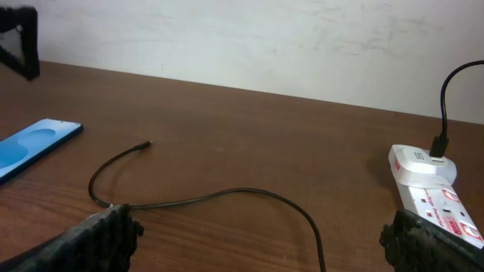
If a tool sits on the right side of the white adapter seen at 425,175 in the camera's view and pushes it sideways, will the white adapter seen at 425,175 move away from the gripper?
1. no
2. yes
=> 1
Which way would a fan aimed from the phone seen at 28,145 at the white adapter seen at 425,175 push the air, right or left as seen by the camera?
1. right
2. left
=> 1
